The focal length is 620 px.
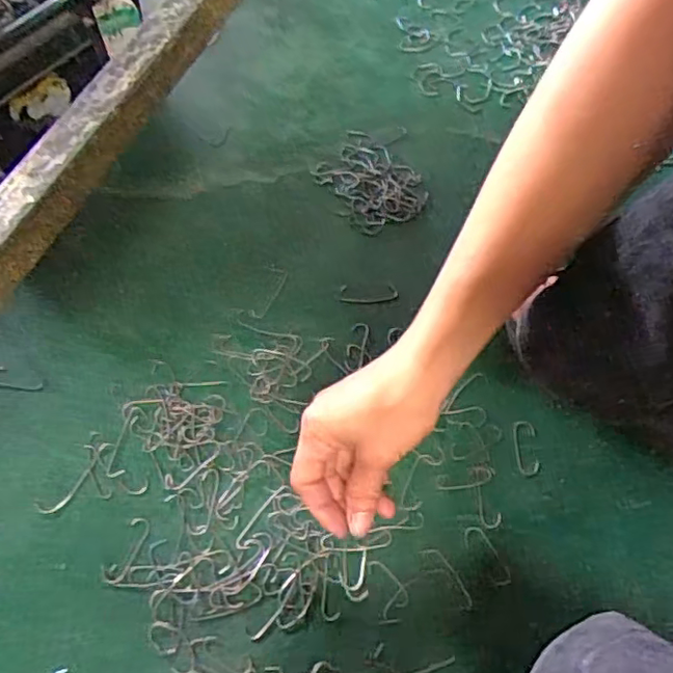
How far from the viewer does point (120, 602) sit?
1.339 feet

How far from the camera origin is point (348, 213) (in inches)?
21.85

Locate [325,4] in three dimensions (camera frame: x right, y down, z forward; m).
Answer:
(-0.012, -0.373, 0.696)

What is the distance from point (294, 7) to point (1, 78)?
332 millimetres

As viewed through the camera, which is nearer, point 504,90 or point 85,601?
point 85,601

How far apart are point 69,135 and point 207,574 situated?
0.967 ft

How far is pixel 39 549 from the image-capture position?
422 mm

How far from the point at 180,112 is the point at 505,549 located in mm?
480

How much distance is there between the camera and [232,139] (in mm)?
592

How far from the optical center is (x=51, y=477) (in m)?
0.442

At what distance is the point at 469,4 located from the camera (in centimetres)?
69.6

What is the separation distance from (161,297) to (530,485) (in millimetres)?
323

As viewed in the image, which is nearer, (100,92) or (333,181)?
(100,92)

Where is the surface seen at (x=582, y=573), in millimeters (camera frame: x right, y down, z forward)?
(169, 163, 427)

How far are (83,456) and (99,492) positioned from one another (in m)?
0.030

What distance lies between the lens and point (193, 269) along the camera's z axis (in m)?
0.525

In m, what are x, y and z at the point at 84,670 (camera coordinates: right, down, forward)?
(-0.158, 0.210, 0.390)

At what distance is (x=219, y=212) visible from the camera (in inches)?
21.84

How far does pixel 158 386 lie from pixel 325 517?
0.183m

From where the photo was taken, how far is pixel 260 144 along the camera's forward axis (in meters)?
0.597

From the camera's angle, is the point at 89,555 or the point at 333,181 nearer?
the point at 89,555

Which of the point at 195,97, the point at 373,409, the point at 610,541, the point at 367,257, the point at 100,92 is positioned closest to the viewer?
the point at 373,409

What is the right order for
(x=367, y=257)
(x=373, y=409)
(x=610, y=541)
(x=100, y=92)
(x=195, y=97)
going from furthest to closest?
(x=195, y=97) > (x=367, y=257) > (x=610, y=541) > (x=100, y=92) > (x=373, y=409)
